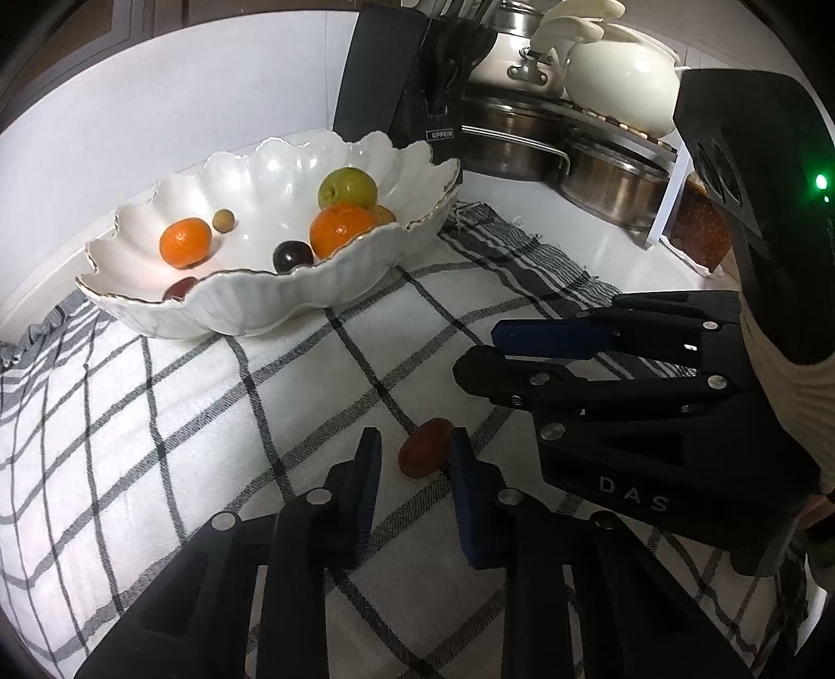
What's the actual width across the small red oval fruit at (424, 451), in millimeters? 17
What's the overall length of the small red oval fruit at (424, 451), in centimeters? 2.9
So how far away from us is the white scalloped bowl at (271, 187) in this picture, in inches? 10.8
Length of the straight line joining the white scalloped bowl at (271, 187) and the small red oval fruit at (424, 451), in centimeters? 30.1
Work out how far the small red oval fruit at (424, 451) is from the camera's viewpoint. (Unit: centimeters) 12.4
